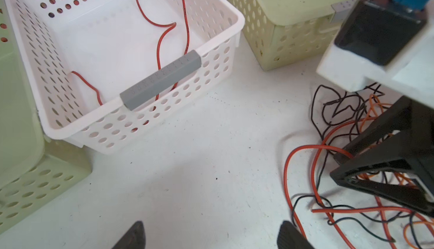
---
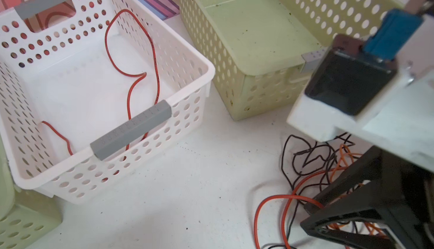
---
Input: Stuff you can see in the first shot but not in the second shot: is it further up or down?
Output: down
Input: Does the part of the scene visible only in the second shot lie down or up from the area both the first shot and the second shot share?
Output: up
